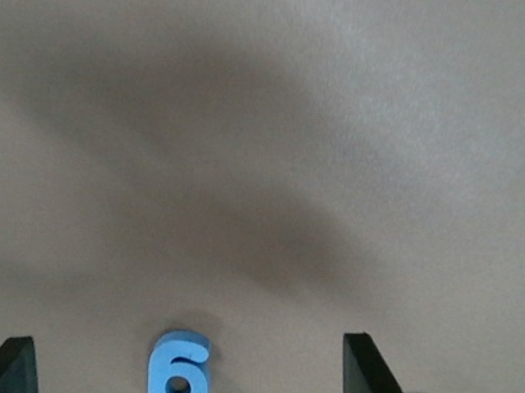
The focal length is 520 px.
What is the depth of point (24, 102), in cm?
19.3
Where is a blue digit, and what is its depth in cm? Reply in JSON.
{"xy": [178, 376], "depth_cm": 20.6}
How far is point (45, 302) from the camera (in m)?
0.206
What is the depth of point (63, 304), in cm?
20.6
